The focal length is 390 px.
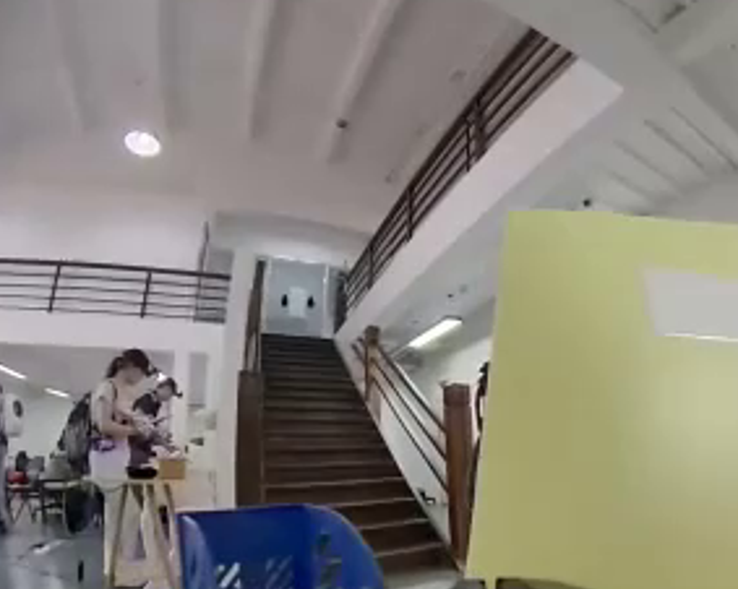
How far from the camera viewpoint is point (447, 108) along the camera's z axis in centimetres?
639.2

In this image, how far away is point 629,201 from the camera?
261.1cm

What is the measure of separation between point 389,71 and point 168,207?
4.236 m

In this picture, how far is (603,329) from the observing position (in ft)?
0.529

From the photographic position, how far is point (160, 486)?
1.831 metres

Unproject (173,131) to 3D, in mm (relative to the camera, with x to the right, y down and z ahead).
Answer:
(-3622, -2998, 7282)

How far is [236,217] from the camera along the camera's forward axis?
7655 millimetres

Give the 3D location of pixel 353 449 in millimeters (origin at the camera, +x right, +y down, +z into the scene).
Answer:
(-194, 1436, 3573)

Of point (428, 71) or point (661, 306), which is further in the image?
point (428, 71)

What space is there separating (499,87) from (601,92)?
147.2 cm

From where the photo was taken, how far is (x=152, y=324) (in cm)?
610.8

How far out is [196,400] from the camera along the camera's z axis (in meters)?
5.972

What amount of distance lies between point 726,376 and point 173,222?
7816mm

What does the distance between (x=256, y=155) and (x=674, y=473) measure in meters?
8.340

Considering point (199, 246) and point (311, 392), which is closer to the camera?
point (311, 392)

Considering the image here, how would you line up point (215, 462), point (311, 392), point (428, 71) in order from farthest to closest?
1. point (428, 71)
2. point (311, 392)
3. point (215, 462)

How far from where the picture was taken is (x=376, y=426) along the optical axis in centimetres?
404.2

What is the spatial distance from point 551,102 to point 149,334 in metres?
6.116

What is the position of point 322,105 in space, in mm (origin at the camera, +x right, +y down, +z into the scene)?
(-904, -3262, 6964)

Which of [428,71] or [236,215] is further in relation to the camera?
[236,215]

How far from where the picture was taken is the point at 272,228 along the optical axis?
7937mm

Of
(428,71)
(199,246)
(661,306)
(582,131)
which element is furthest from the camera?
(199,246)

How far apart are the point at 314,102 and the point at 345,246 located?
2.783 metres
